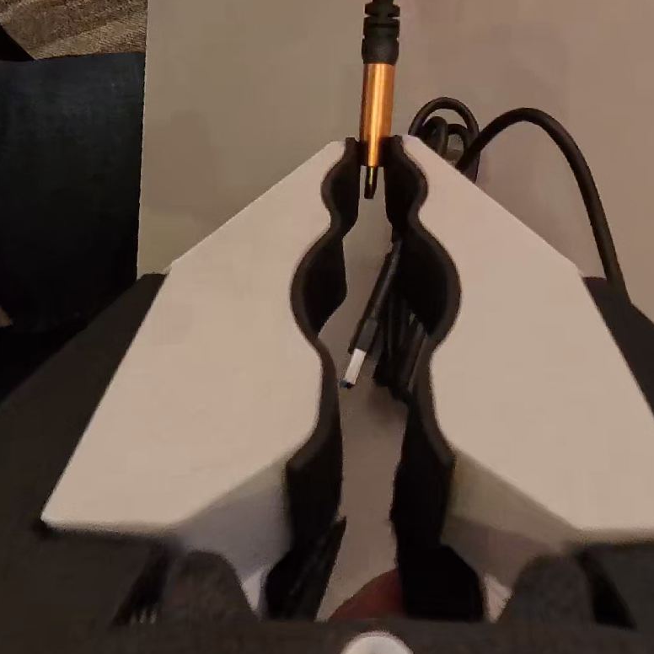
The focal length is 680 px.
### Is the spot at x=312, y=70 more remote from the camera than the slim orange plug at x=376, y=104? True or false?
True

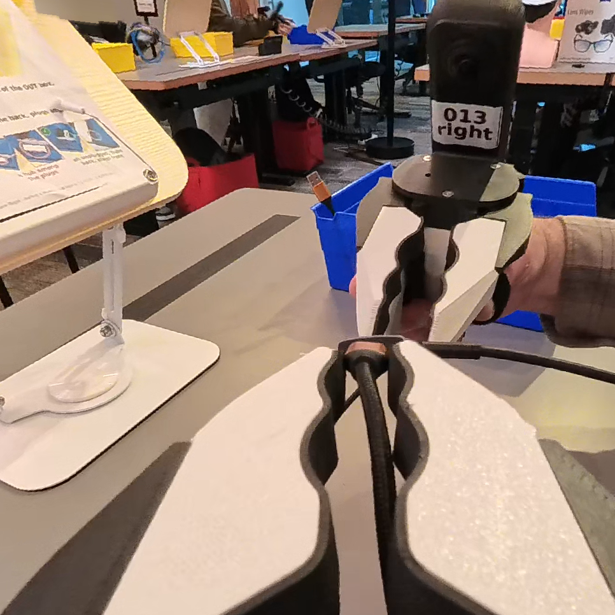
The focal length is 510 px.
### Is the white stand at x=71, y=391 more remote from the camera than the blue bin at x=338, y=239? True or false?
False

